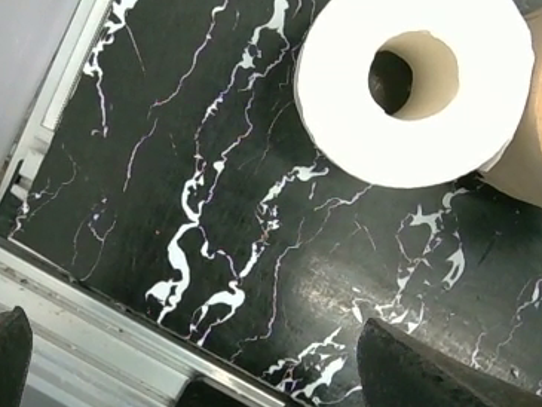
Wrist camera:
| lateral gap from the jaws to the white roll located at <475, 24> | 12cm to the right |
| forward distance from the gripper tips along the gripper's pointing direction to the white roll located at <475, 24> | 16cm |
